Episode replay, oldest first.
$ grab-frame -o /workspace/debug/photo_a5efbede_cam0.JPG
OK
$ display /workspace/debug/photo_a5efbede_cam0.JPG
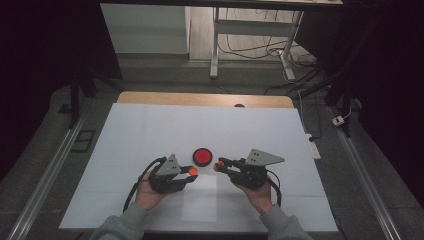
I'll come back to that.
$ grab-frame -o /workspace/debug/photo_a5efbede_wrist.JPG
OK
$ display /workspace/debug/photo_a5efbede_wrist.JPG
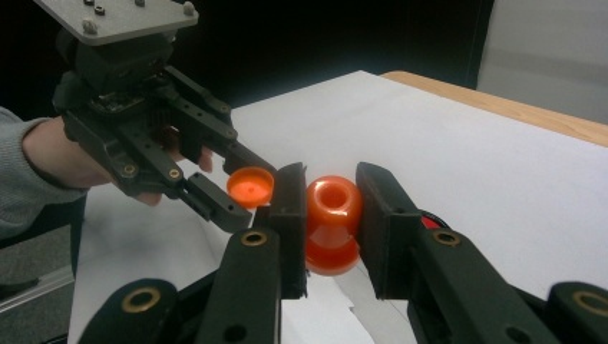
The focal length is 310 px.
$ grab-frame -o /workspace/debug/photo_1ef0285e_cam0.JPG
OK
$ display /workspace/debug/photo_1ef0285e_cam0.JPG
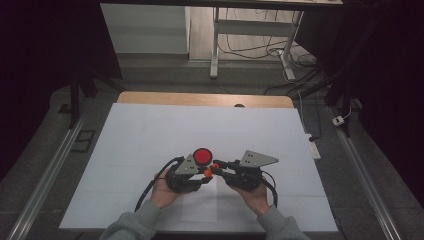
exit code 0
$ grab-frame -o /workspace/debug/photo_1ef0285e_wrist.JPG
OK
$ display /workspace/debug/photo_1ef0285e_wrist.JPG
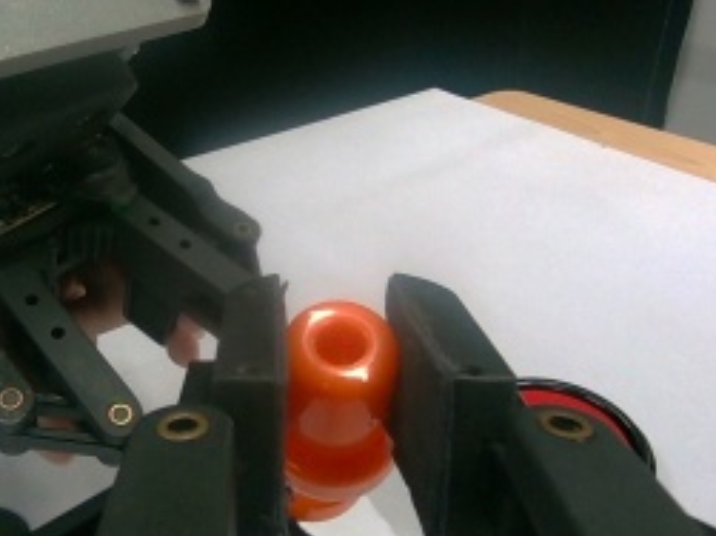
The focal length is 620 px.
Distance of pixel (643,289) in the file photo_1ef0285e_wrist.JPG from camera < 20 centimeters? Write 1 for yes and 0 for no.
0
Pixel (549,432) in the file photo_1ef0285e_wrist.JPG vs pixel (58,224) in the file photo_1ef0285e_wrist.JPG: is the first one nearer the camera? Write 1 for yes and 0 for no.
1
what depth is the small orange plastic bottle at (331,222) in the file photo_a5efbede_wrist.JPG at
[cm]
8.7
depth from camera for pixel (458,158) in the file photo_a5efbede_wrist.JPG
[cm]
33.5
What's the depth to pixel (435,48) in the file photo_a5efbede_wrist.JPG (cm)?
115.7
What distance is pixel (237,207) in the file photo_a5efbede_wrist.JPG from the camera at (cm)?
16.4
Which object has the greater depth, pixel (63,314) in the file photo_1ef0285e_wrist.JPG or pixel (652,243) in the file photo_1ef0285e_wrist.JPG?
pixel (652,243) in the file photo_1ef0285e_wrist.JPG
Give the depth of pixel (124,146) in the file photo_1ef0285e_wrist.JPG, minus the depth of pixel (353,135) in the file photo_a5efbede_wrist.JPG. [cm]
-24.8
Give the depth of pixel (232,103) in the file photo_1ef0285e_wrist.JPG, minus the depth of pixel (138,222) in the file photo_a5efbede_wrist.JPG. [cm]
39.6
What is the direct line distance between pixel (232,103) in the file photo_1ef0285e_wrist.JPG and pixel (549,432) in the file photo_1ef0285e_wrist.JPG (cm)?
68.7
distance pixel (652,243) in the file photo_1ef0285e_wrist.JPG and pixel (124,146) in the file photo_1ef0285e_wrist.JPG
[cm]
30.6
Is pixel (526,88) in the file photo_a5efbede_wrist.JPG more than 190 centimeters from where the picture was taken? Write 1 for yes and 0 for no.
0
